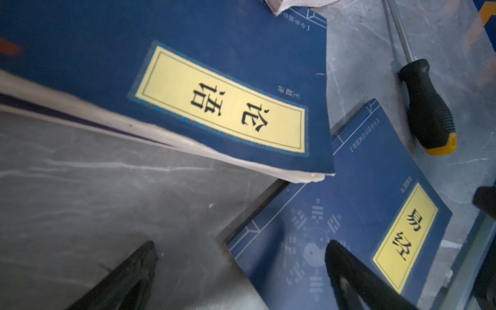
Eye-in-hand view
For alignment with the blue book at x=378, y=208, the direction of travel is right.
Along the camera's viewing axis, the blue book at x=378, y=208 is 148 mm out.
